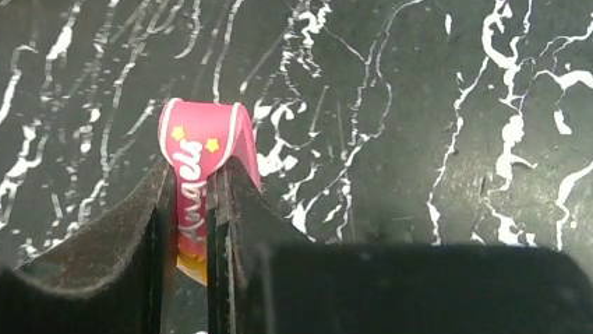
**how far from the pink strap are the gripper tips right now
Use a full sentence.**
Measured from the fingertips, the pink strap is 28 millimetres away.

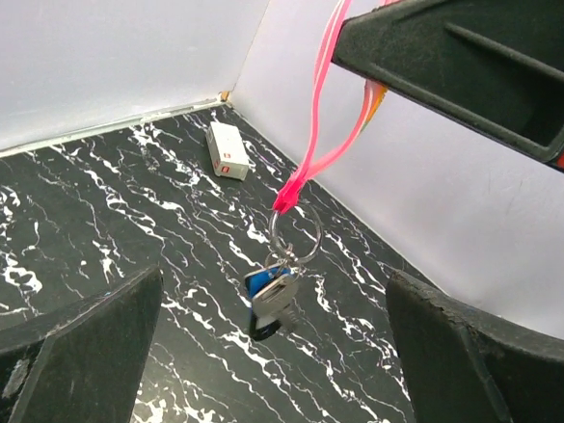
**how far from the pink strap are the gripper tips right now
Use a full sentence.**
Measured from the fingertips, the pink strap is 92 millimetres away.

